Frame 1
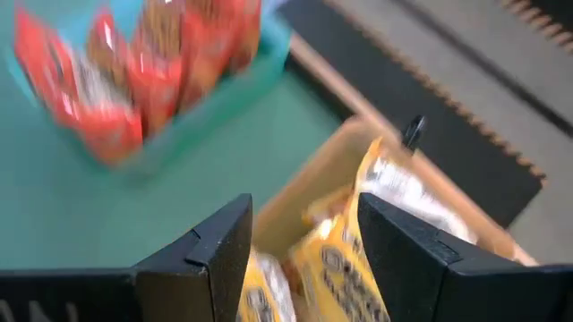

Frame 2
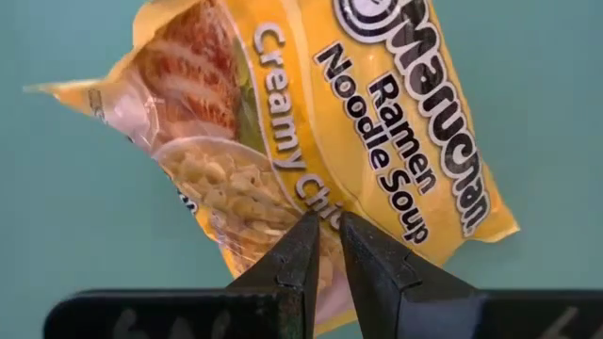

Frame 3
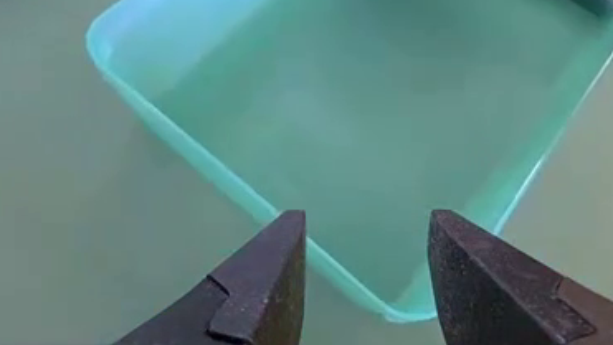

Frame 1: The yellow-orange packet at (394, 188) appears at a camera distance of 0.251 metres.
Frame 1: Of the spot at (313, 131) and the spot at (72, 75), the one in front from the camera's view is the spot at (72, 75).
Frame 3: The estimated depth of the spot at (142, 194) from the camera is 0.267 metres.
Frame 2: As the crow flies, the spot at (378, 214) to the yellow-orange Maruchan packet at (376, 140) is 0.026 metres.
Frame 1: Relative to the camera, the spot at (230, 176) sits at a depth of 0.331 metres.
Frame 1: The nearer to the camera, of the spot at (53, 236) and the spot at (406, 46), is the spot at (53, 236).
